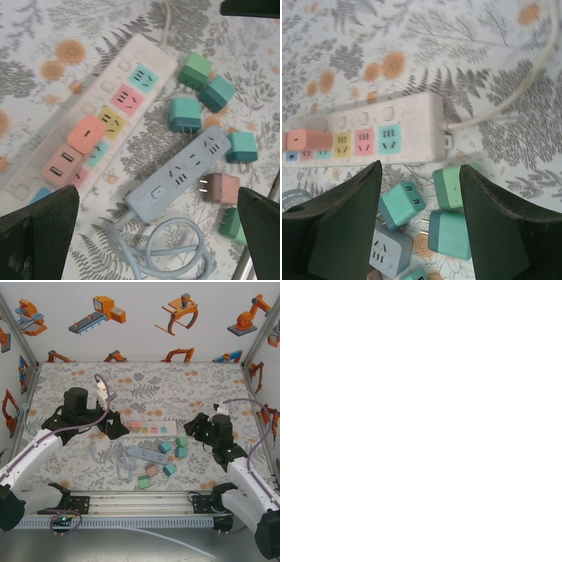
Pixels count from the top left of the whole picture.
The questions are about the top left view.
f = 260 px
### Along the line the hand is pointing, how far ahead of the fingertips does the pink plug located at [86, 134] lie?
11.5cm

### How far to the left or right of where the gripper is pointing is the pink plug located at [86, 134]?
7.6cm to the left

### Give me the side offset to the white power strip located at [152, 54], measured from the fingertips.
0.8cm to the left

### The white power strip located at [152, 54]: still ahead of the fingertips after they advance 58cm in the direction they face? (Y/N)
N

